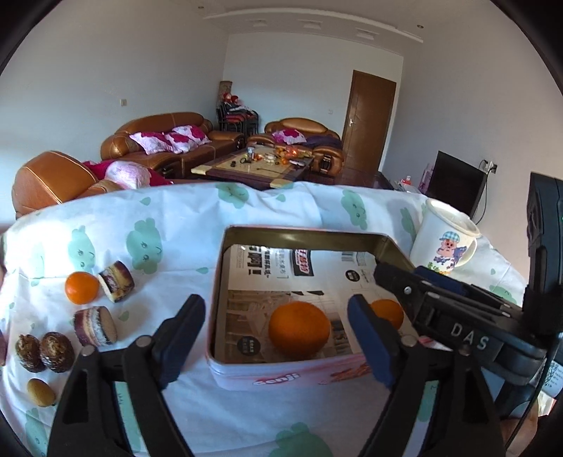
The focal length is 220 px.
### Any idea how far pixel (456, 182) is from pixel (324, 254)?
A: 0.9 meters B: 1.8 meters C: 0.5 meters
B: 1.8 meters

### Any idea how far pixel (415, 303) is from pixel (421, 105)?
A: 1.7 meters B: 3.6 meters
B: 3.6 meters

### Work out how far pixel (456, 182) is from the camera's viewpoint.
A: 8.0 meters B: 4.3 meters C: 2.3 meters D: 1.2 meters
D: 1.2 meters

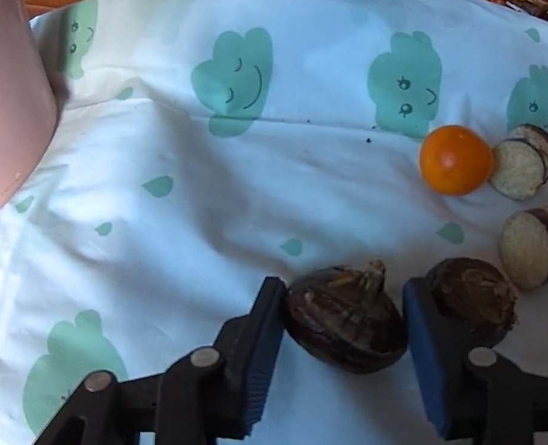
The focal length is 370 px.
### Any idea how far pixel (461, 429) is from pixel (356, 240)?
A: 0.2 meters B: 0.1 meters C: 0.3 meters
B: 0.1 meters

### Work out how far pixel (442, 277) is from the camera's viewpoint. No need to be exact.
0.1 meters

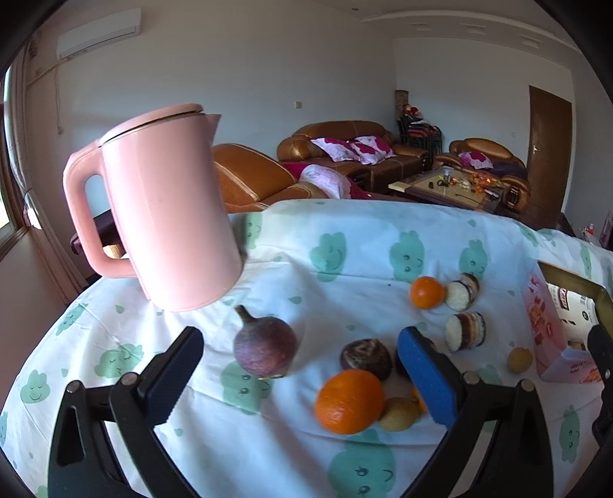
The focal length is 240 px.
### Any idea how far pixel (366, 183) is from pixel (230, 376)?
A: 6.9 meters B: 12.2 meters C: 3.9 meters D: 2.2 meters
D: 2.2 meters

### Work out how far pixel (366, 183) is from the camera's viewpoint.
A: 3.7 meters B: 2.1 meters C: 6.6 meters
B: 2.1 meters

